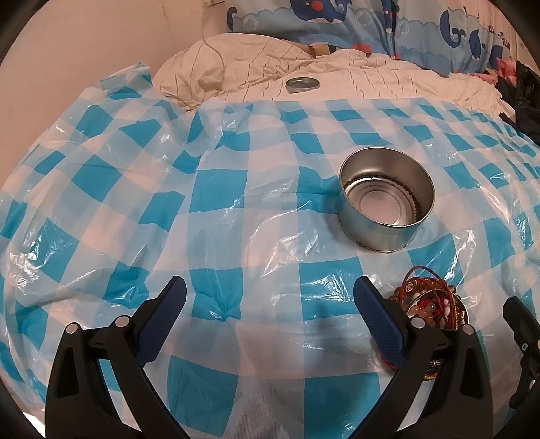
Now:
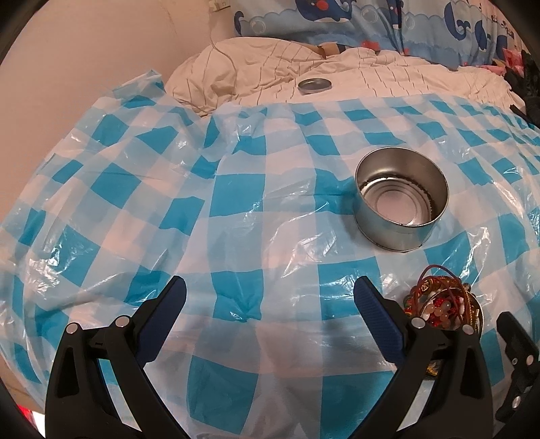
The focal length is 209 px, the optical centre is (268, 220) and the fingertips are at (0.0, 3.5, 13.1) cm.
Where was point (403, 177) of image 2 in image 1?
[389, 178]
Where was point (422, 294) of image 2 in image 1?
[407, 295]
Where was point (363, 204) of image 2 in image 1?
[347, 203]
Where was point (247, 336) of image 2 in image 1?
[227, 336]
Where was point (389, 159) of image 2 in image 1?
[374, 159]
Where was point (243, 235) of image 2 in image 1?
[223, 232]
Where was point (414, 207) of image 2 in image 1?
[398, 208]
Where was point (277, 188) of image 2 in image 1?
[259, 184]
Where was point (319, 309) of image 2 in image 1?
[301, 309]
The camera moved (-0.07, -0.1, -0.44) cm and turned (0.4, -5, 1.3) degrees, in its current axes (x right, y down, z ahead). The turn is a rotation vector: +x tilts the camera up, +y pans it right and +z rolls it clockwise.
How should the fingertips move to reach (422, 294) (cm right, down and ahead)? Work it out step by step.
Match in image 1: (407, 295)
Lens distortion: too large to triangulate
Estimated depth ≈ 12.6 cm
Right of the camera ≈ 12.5 cm
Down from the camera ≈ 6.0 cm
Offset = (right, down, depth) - fingertips = (12.5, 6.0, 12.6) - (0.0, 3.5, 13.1) = (12.5, 2.5, -0.5) cm
Between the fingers? no
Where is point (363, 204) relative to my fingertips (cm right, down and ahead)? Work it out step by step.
Match in image 1: (347, 203)
Lens distortion: small
With the camera's turn undone = (347, 203) rotated by (-0.4, 5, -1.3) degrees = (368, 202)
Disparity in x = 368 - 363 = 5 px, too small to triangulate
Estimated depth ≈ 16.8 cm
Right of the camera ≈ 8.3 cm
Down from the camera ≈ -1.4 cm
Offset = (right, down, depth) - fingertips = (8.3, -1.4, 16.8) - (0.0, 3.5, 13.1) = (8.3, -4.9, 3.7) cm
Between the fingers? no
